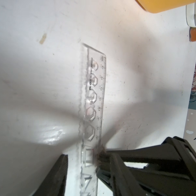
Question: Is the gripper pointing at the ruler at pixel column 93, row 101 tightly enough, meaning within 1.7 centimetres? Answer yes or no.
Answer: No.

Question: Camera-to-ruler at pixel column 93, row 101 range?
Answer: I'd say 11.1 centimetres.

